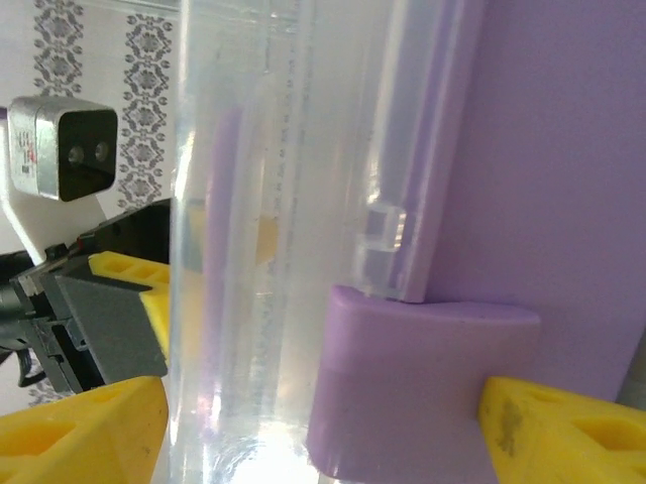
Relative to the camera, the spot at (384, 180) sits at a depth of 0.08 metres.
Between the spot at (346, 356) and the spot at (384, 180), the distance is 0.04 metres.
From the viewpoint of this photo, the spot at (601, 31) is 0.08 metres away.
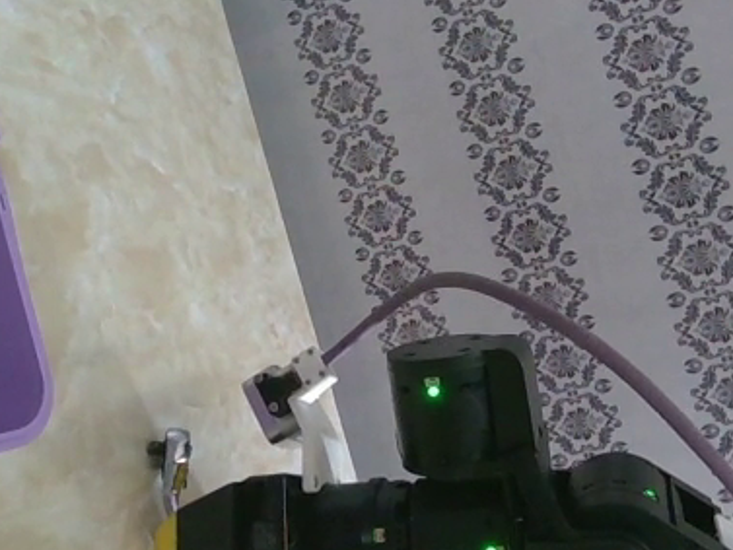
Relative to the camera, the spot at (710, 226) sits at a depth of 0.65 metres.
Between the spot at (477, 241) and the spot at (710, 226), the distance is 0.20 metres.
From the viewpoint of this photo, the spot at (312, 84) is 0.76 metres away.
